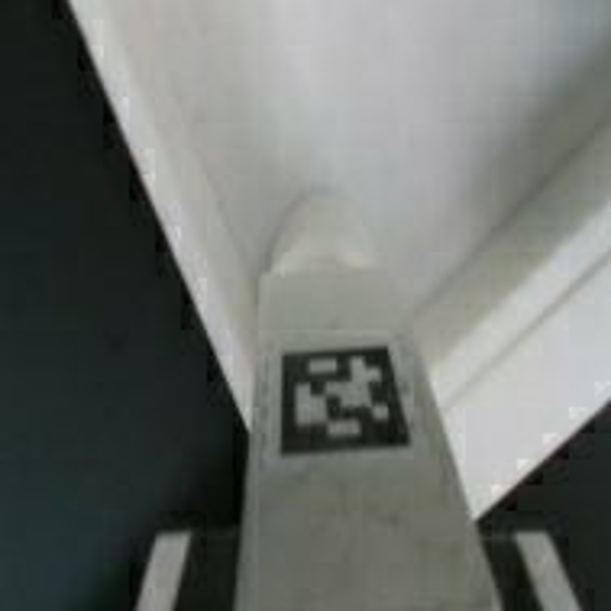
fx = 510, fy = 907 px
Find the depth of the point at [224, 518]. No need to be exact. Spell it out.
Seventeen centimetres

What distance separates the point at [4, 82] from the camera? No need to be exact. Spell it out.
Fifteen centimetres

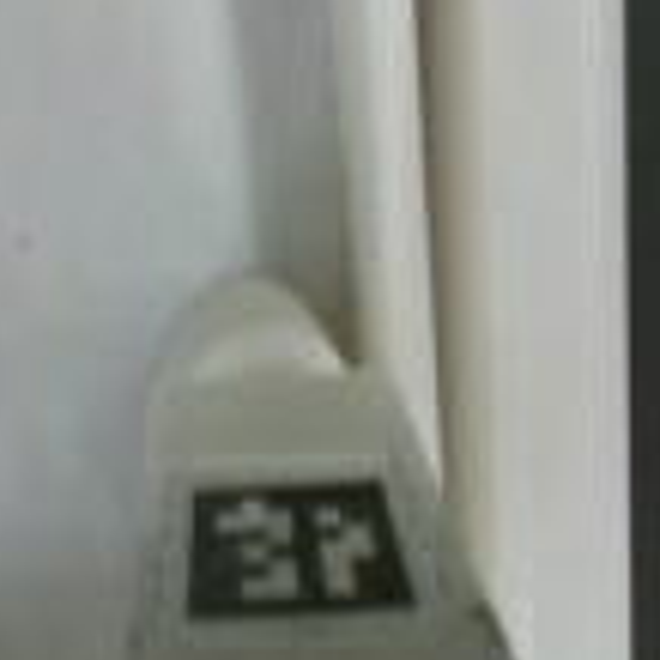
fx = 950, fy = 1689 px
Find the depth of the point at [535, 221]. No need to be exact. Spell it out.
Fourteen centimetres

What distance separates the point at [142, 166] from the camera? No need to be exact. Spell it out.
Fifteen centimetres

